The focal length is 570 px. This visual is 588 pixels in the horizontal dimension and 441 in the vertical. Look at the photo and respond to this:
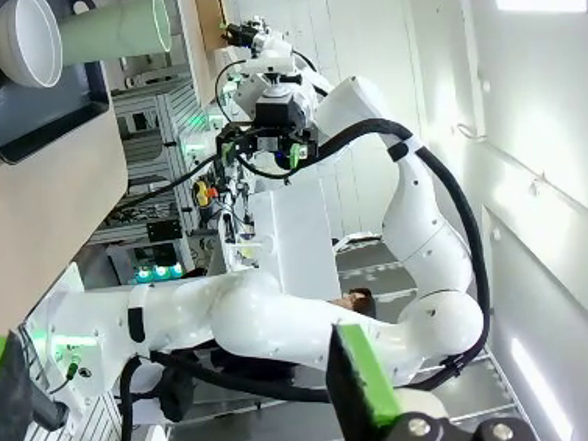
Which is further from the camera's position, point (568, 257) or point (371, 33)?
point (371, 33)

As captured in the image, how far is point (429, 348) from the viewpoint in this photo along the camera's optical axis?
0.859 metres

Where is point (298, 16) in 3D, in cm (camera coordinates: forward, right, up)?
(486.0, 7.1, 182.4)

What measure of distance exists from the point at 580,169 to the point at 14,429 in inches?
123.53

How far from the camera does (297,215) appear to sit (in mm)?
2818

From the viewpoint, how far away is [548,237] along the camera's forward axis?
3.249 m

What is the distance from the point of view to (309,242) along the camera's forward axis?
2.721 metres

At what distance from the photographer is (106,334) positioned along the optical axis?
34.38 inches

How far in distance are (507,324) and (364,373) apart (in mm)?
4236

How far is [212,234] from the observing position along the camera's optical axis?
8.624 feet

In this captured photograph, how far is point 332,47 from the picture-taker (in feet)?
16.399

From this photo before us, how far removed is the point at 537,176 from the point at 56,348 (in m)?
3.098

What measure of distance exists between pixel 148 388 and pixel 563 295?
240.0 centimetres

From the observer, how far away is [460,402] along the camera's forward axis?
3890 mm

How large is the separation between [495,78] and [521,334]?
176.8cm

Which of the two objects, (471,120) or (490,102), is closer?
(490,102)

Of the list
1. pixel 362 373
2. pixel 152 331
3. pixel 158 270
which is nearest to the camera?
pixel 362 373

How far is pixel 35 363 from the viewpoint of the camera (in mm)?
813

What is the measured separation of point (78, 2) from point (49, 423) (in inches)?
26.29

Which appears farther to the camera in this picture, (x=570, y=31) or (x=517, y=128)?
(x=517, y=128)

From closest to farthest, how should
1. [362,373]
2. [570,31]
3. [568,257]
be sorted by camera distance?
[362,373] → [570,31] → [568,257]

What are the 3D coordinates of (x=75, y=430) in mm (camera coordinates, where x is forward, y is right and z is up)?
(913, -377, -384)

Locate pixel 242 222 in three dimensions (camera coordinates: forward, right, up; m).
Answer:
(2.735, -0.247, -0.009)
